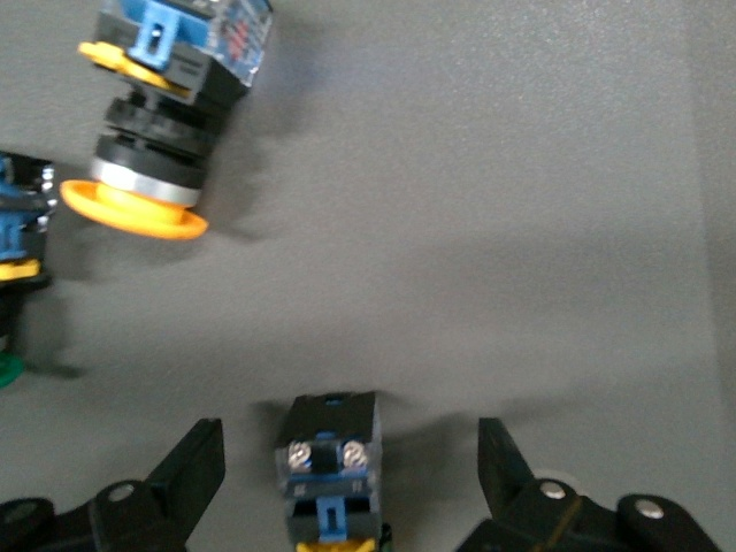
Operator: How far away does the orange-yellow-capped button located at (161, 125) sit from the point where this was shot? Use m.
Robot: around 0.115 m
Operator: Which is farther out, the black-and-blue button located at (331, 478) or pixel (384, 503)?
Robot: pixel (384, 503)
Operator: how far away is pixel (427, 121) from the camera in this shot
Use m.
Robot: around 0.144 m
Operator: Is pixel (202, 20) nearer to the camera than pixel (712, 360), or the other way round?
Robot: pixel (202, 20)
